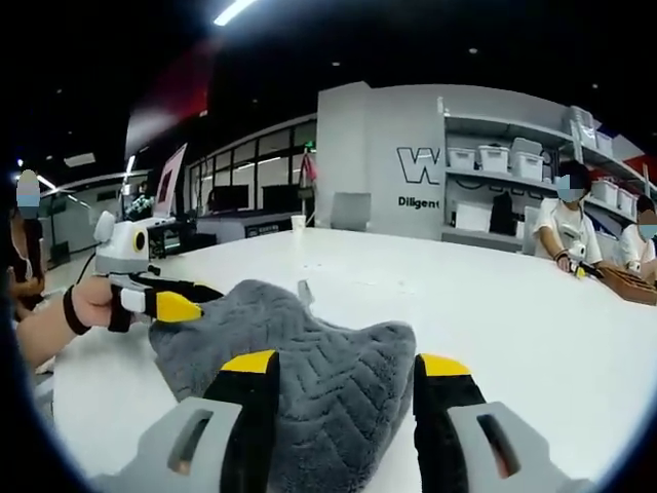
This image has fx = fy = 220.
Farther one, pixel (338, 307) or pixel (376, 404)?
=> The farther one is pixel (338, 307).
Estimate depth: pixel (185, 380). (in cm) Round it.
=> Approximately 11 centimeters.
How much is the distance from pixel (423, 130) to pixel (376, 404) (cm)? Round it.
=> They're about 282 centimeters apart.
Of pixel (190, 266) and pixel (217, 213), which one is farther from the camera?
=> The farther one is pixel (217, 213).
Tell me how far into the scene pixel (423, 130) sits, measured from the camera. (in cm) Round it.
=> It's about 219 centimeters away.
